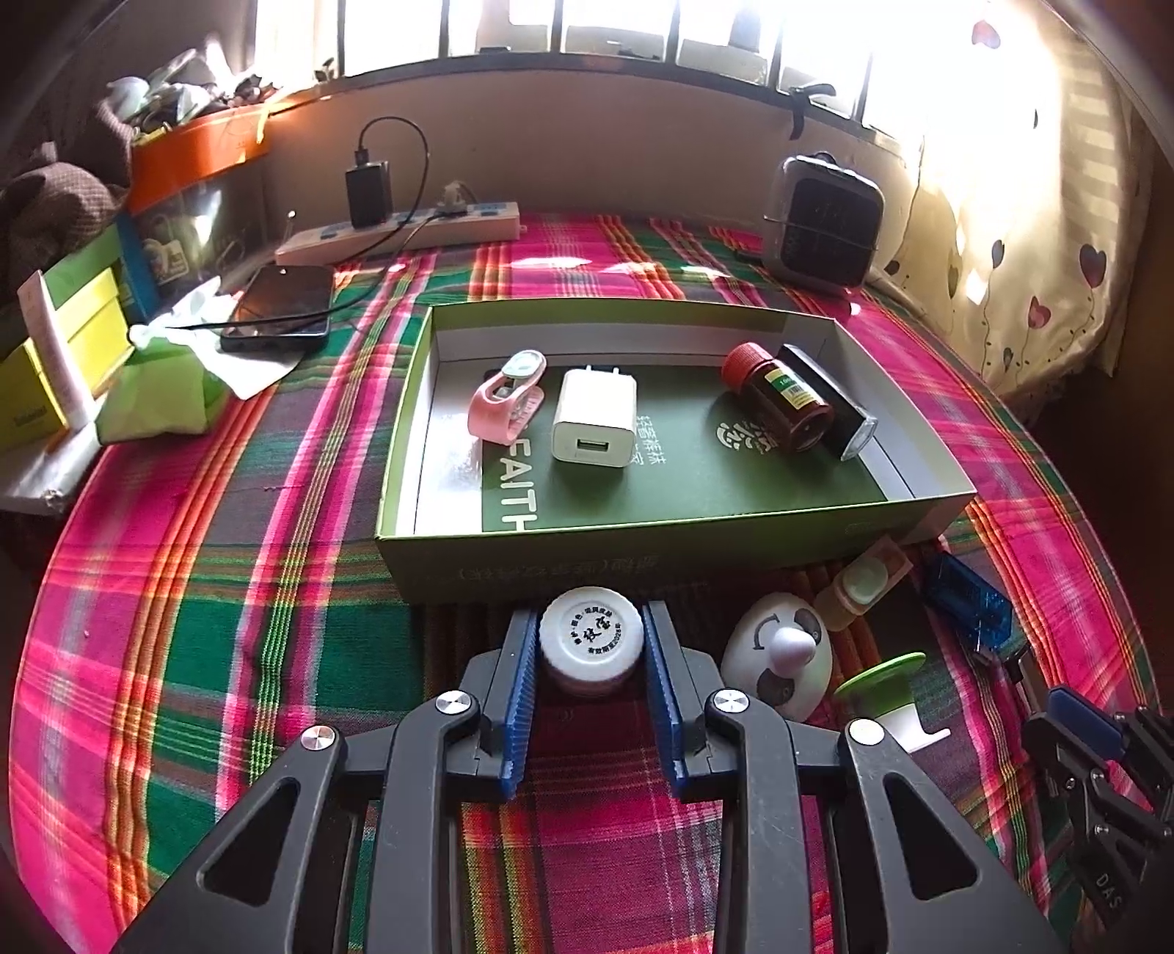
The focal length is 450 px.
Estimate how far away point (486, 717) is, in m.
0.07
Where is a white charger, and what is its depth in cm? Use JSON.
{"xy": [596, 402], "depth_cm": 17.9}
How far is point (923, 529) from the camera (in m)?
0.16
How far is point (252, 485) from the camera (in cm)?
16.6
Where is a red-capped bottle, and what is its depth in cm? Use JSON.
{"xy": [772, 392], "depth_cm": 19.0}
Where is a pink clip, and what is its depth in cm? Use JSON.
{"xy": [499, 415], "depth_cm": 17.2}
